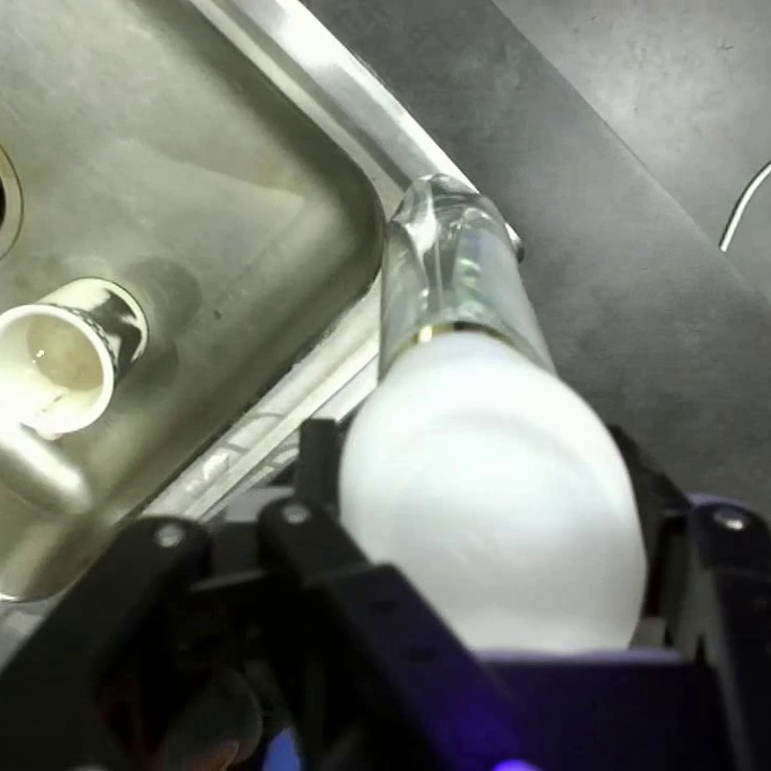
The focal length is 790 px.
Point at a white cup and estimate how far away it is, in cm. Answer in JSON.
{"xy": [62, 344], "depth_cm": 53.7}
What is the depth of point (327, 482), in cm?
13.5
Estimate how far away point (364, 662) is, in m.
0.085
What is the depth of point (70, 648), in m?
0.091
